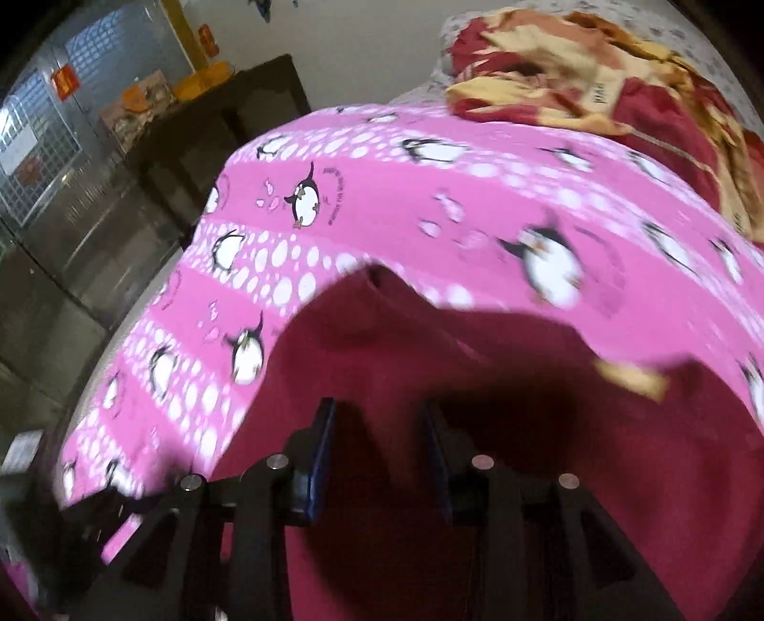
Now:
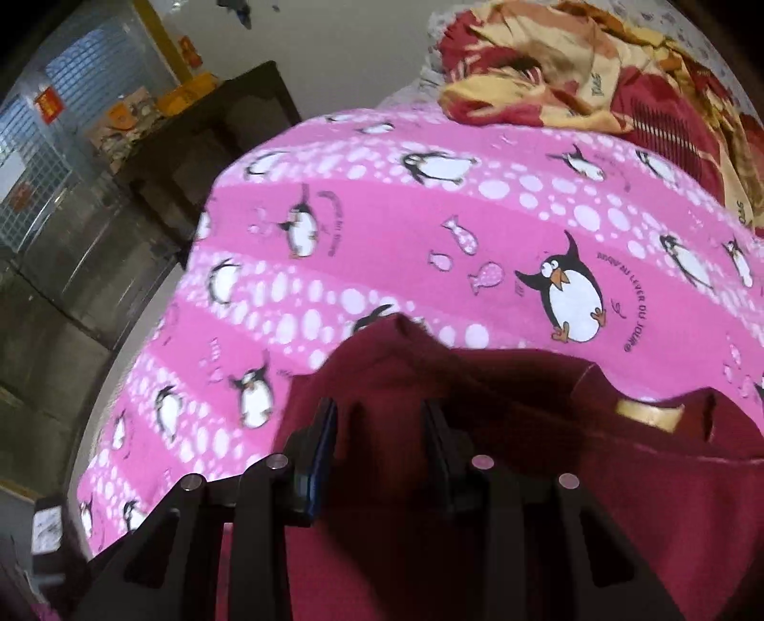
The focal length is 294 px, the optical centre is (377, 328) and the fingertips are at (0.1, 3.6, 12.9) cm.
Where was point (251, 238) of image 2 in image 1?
[257, 211]
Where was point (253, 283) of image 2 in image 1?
[255, 250]
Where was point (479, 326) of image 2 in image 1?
[462, 287]
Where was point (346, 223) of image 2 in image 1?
[346, 196]
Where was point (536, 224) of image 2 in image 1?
[519, 200]
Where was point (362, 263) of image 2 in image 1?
[357, 230]
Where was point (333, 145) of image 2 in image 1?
[340, 130]
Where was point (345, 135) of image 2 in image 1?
[352, 123]
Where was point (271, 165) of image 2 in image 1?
[281, 146]
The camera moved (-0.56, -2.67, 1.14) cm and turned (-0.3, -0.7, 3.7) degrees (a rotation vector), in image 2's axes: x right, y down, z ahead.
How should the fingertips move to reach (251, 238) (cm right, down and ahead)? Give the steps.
Match in image 1: (257, 211)
Lens distortion: too large to triangulate
Depth by eye ≈ 25.6 cm
Right of the camera ≈ -12.1 cm
Down from the camera ≈ -8.7 cm
From the fingertips = (right, down, depth) − fingertips = (-12.1, -8.7, 25.6) − (0.1, 3.6, 12.9) = (-12.2, -12.3, 12.7) cm
Between the fingers? no
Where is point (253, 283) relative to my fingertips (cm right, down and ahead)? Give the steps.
Match in image 1: (255, 250)
Lens distortion: too large to triangulate
Depth by eye ≈ 24.5 cm
Right of the camera ≈ -11.1 cm
Down from the camera ≈ -4.1 cm
From the fingertips = (right, down, depth) − fingertips = (-11.1, -4.1, 24.5) − (0.1, 3.6, 12.9) = (-11.2, -7.7, 11.6) cm
Between the fingers? no
